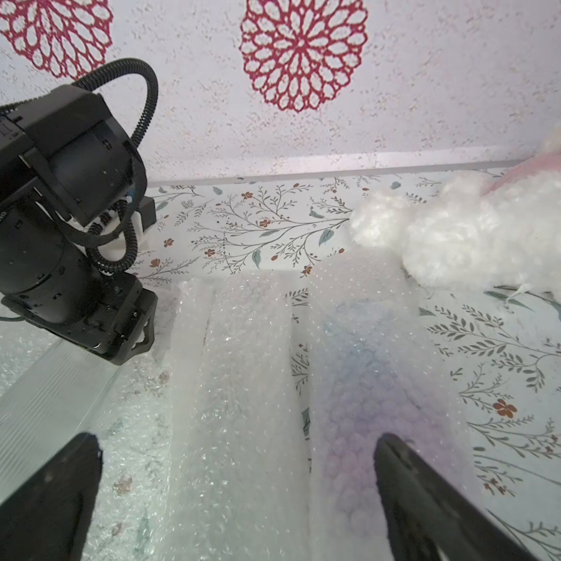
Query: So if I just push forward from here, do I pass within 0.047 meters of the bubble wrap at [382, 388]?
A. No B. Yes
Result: A.
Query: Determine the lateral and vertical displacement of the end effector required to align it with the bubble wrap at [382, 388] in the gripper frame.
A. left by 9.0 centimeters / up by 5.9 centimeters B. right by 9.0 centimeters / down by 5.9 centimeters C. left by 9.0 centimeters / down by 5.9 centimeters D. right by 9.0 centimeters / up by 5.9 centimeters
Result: B.
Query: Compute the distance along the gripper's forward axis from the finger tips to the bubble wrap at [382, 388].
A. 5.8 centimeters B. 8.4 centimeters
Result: B.
